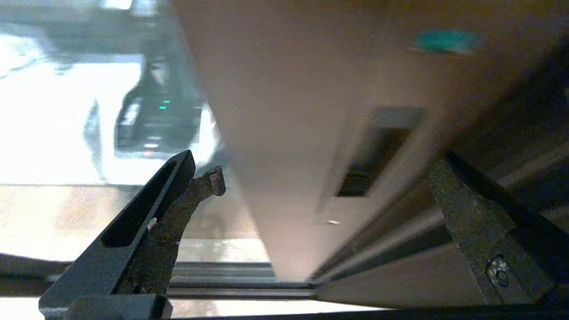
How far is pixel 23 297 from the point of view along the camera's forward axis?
96.6 centimetres

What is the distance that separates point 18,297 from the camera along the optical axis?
3.128ft

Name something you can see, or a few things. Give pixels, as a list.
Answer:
- recessed handle [377,150]
- floor track [240,282]

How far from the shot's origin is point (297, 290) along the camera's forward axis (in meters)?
1.018
